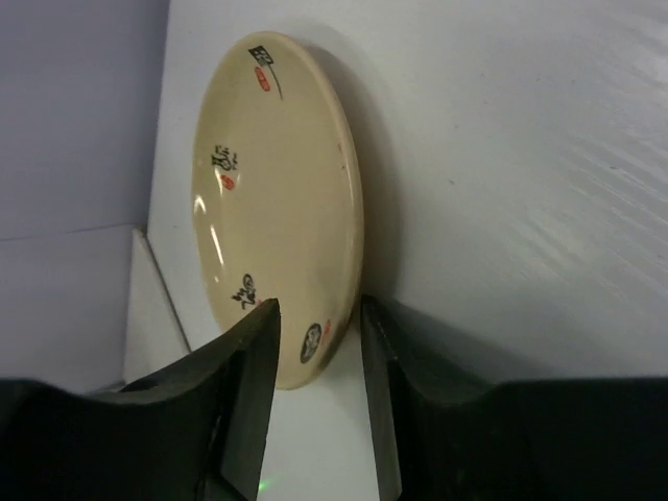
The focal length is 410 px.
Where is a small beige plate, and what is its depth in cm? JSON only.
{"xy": [277, 192], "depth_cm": 18.2}
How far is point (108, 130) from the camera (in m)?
0.37
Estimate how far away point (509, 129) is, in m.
0.10
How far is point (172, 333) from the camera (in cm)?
37.3
